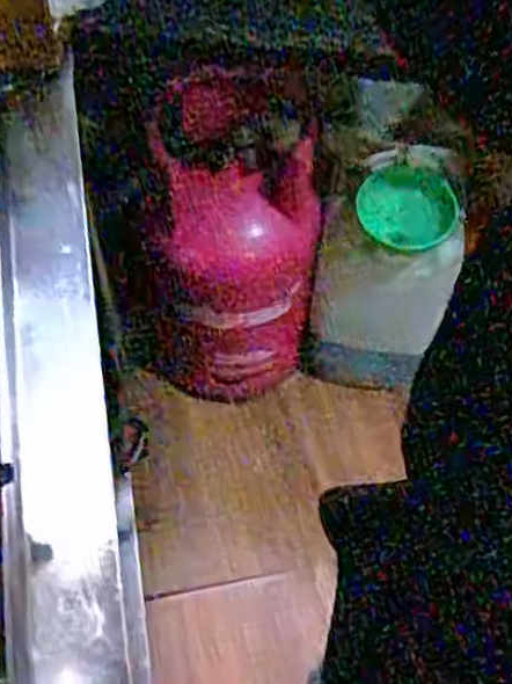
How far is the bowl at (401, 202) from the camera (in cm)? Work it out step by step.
Endpoints: (355, 207), (461, 207)
Actual size ≈ 16.7 cm
Size in the image = 461 − 355 = 106 px
Focal length ≈ 860 px
Distance = focal length × actual size / size in the image = 860 × 16.7 / 106 = 135.5 cm
